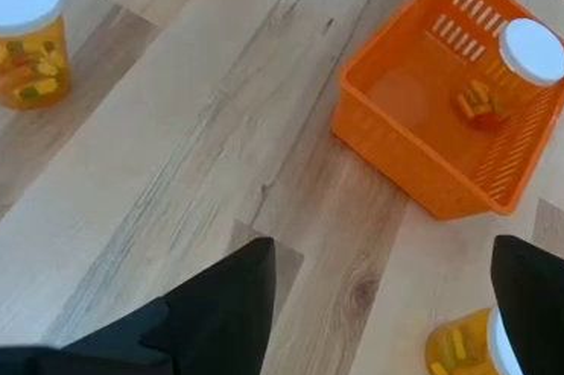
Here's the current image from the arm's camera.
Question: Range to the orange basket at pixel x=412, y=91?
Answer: 34 centimetres

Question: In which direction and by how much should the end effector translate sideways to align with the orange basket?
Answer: 4 centimetres to the right

